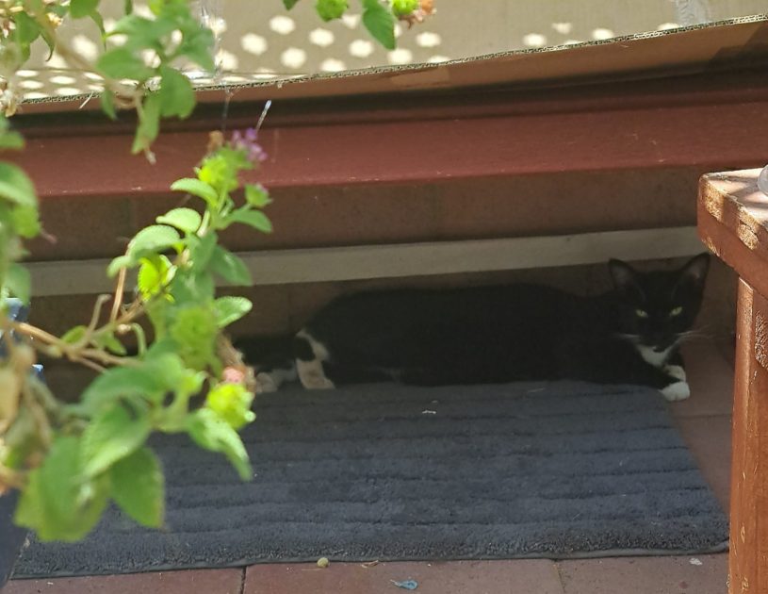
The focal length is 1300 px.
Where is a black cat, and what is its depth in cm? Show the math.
Pixel: (502, 333)
Edge pixels: (246, 352), (694, 318)
Apparent size = sqrt((694 - 246)**2 + (352 - 318)**2) = 449 px
Real size ~ 49.7 cm
Depth = focal length * real size / apparent size = 1300 * 49.7 / 449 = 143.9 cm
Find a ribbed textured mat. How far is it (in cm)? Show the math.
Pixel: (423, 485)
Edge pixels: (22, 558), (689, 462)
Apparent size = sqrt((689 - 22)**2 + (558 - 462)**2) = 674 px
Real size ~ 63.4 cm
Depth = focal length * real size / apparent size = 1300 * 63.4 / 674 = 122.3 cm
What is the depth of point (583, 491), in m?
1.206
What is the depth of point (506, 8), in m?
1.118
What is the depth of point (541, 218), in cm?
151.3
